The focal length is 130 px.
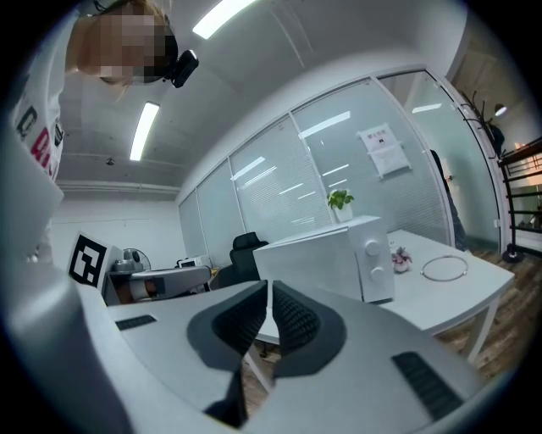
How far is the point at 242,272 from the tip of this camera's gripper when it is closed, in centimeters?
150.1

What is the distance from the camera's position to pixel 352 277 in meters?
0.32

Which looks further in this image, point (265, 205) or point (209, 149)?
point (209, 149)

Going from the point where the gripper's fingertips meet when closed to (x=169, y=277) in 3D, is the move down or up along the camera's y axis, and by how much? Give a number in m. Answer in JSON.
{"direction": "down", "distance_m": 0.020}

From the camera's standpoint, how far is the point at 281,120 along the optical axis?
55.02 inches

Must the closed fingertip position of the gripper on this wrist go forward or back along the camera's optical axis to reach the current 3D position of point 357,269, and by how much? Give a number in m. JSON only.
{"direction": "forward", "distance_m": 0.205}

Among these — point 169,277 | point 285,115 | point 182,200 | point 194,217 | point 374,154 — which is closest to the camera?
point 169,277

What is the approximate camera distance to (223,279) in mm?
1442

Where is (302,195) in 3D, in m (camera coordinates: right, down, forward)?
(0.310, -0.227, 1.299)

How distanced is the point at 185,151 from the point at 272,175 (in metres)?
2.71

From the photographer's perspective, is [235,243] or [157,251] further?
[157,251]

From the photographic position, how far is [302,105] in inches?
49.03

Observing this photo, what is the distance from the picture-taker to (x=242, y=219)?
171.2 centimetres

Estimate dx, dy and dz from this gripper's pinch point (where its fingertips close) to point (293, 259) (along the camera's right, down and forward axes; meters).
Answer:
(0.073, 0.086, 0.292)

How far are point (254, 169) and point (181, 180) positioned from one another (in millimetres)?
2361

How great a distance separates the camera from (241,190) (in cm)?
171.7

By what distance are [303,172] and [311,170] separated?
0.274 feet

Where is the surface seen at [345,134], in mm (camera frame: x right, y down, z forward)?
(737, -838, 1053)

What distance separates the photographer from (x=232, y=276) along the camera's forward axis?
1496 millimetres

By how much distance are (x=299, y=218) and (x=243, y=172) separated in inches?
39.91

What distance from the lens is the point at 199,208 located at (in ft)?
7.53

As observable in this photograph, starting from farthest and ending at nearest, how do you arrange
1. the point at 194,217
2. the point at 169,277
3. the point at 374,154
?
the point at 194,217, the point at 374,154, the point at 169,277

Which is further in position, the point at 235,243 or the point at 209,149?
the point at 209,149

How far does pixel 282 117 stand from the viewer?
1.38 m

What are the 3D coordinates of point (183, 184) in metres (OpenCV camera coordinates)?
(-2.181, -0.796, 2.675)

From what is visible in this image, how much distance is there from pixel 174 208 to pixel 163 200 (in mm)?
352

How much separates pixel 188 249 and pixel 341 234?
3.24m
